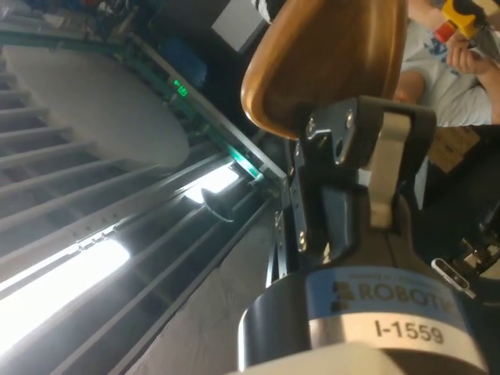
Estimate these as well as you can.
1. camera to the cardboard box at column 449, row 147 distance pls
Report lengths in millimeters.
3135
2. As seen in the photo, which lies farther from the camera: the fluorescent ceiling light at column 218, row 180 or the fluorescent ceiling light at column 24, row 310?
fluorescent ceiling light at column 218, row 180
